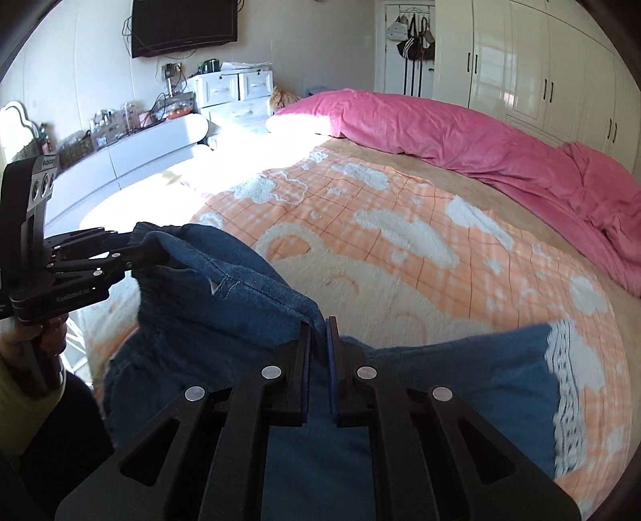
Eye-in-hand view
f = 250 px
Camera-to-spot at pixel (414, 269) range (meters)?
It's roughly 0.303 m from the lens.

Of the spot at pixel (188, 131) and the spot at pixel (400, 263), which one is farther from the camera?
I think the spot at pixel (188, 131).

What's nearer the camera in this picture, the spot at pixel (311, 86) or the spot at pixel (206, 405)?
The closer one is the spot at pixel (206, 405).

